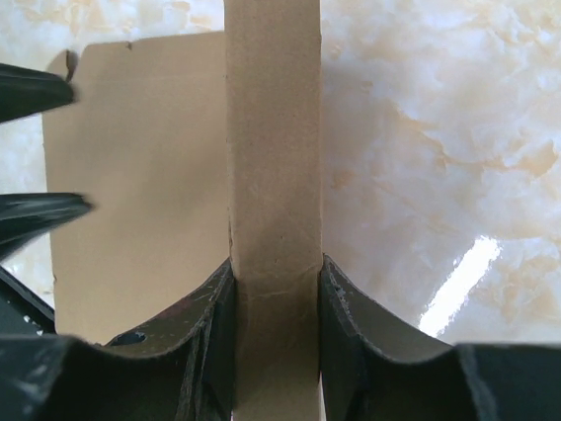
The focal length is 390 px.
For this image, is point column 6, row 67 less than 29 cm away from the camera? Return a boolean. True
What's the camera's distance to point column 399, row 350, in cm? Point column 399, row 350 sits about 6.6 cm away.
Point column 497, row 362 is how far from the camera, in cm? Around 3.2 cm.
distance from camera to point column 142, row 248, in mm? Approximately 284 mm.
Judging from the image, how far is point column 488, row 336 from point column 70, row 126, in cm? Roughly 32.1 cm.
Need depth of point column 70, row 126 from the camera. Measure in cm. I'd estimate 29.2 cm.
